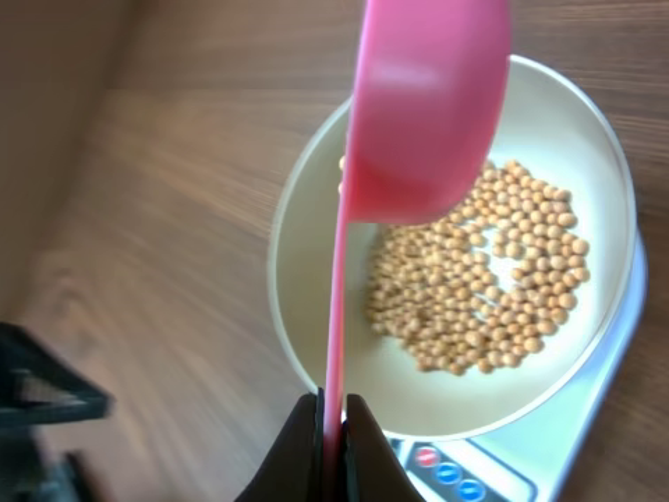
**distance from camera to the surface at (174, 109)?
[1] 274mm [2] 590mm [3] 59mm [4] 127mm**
2

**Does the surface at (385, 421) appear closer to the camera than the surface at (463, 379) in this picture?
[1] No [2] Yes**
2

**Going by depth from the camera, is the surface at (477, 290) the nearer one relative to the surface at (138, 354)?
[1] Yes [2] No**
1

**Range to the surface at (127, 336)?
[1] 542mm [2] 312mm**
1

